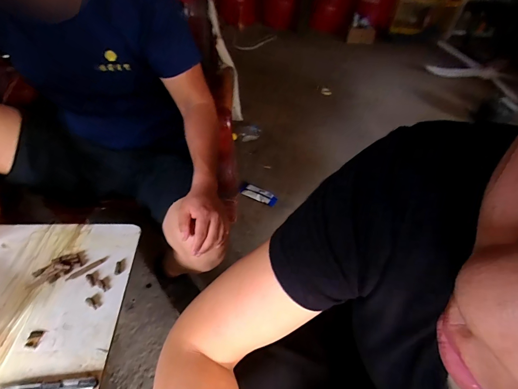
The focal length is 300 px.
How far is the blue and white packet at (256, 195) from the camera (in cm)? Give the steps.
Opposite edges: (240, 186), (276, 202)
True size ~ 18.7 cm
Size in the image = sqrt((276 - 240)**2 + (202 - 186)**2) = 39 px
Distance = focal length * true size / size in the image = 300 * 18.7 / 39 = 143.8 cm
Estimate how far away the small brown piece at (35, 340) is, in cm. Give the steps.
Opposite edges: (39, 329), (29, 348)
True size ~ 3.6 cm
Size in the image = sqrt((39 - 29)**2 + (348 - 329)**2) = 21 px
Distance = focal length * true size / size in the image = 300 * 3.6 / 21 = 51.4 cm
